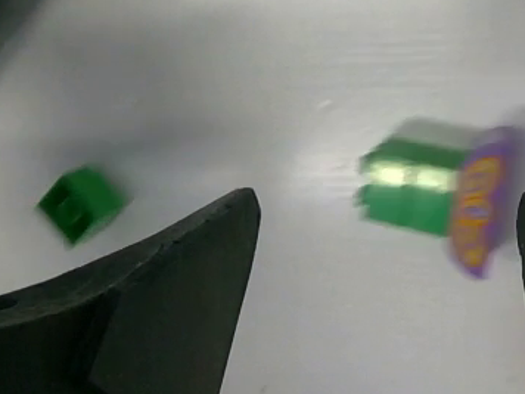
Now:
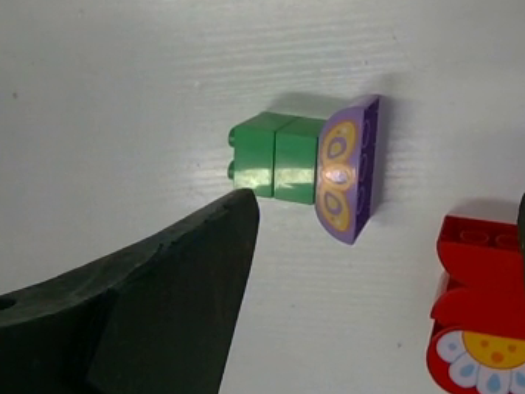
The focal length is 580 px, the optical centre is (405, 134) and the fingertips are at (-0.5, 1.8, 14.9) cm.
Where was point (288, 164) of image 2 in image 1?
[428, 196]
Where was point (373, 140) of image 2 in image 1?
[508, 175]
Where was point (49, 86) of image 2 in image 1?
[178, 95]
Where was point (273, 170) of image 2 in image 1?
[412, 201]
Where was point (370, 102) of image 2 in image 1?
[509, 137]
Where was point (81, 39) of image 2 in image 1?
[214, 49]
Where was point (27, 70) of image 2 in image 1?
[157, 77]
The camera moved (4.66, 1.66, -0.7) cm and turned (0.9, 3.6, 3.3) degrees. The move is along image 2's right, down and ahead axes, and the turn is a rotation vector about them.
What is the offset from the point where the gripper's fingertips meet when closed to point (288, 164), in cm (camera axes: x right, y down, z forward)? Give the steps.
Match in image 1: (428, 196)
Lens distortion: small
Without the rotation = (428, 196) rotated by (-0.9, -3.6, -3.3) degrees = (395, 205)
Disparity in x = 395 - 288 = 107 px
Pixels from centre = 395 - 405 = -10 px
Depth = (focal length × move right - pixels from centre × move ahead) / disparity = (580 × 4.66 - (-10) × (-0.7)) / 107 = (2702.8 - 7) / 107 = 2695.8 / 107 = 25.2 cm
Right of the camera = (x - centre x) × depth / focal length = (288 - 405) × 25.2 / 580 = -5.1 cm
Down from the camera = (y - centre y) × depth / focal length = (164 - 134) × 25.2 / 580 = 1.3 cm
Offset = (right, down, depth) - fingertips = (-5.1, 1.3, 25.2) - (-0.5, 1.8, 14.9) = (-4.6, -0.5, 10.3) cm
Is that point where the fingertips would close? no
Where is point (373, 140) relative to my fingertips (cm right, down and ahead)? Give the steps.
Match in image 1: (508, 175)
Lens distortion: small
Without the rotation = (508, 175) rotated by (-0.9, -3.6, -3.3) degrees = (473, 179)
Disparity in x = 473 - 373 = 100 px
Pixels from centre = 473 - 405 = 68 px
Depth = (focal length × move right - pixels from centre × move ahead) / disparity = (580 × 4.66 - 68 × (-0.7)) / 100 = (2702.8 - (-47.6)) / 100 = 2750.4 / 100 = 27.5 cm
Right of the camera = (x - centre x) × depth / focal length = (373 - 405) × 27.5 / 580 = -1.5 cm
Down from the camera = (y - centre y) × depth / focal length = (140 - 134) × 27.5 / 580 = 0.3 cm
Offset = (right, down, depth) - fingertips = (-1.5, 0.3, 27.5) - (-0.5, 1.8, 14.9) = (-1.0, -1.5, 12.6) cm
Is that point where the fingertips would close? no
